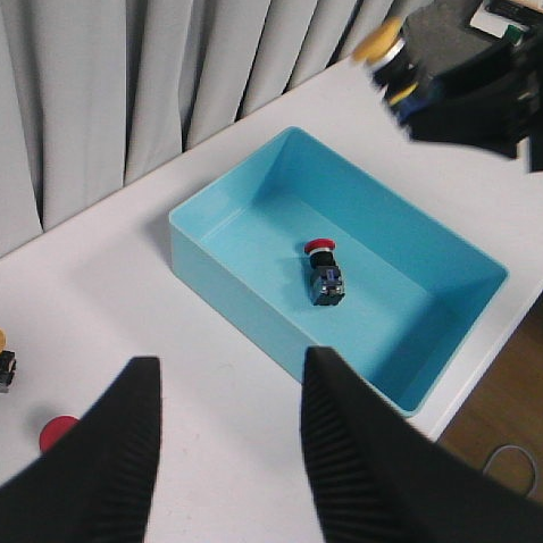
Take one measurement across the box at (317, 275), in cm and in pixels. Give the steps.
Actual size ≈ 25.2 cm
Endpoints: (266, 352), (380, 184)
Apparent size = √((380 − 266)² + (352 − 184)²) = 203 px
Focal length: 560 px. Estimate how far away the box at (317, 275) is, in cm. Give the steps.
Depth = focal length × actual size ÷ apparent size = 560 × 25.2 ÷ 203 = 69.5 cm
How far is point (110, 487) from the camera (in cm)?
7.3
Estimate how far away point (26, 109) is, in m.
0.53
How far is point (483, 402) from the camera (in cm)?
152.1
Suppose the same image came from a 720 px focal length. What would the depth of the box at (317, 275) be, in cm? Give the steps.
Depth = focal length × actual size ÷ apparent size = 720 × 25.2 ÷ 203 = 89.4 cm
